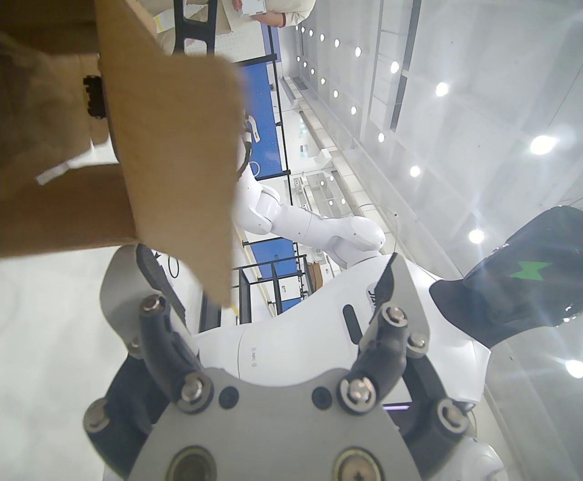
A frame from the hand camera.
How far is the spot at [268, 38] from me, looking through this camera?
About 221.1 cm.
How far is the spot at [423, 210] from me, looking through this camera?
About 418.0 cm.
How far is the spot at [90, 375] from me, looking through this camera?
About 29.2 cm.
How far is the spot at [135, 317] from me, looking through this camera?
About 7.4 cm.
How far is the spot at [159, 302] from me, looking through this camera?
About 7.6 cm.
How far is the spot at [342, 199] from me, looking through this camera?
About 603.6 cm.
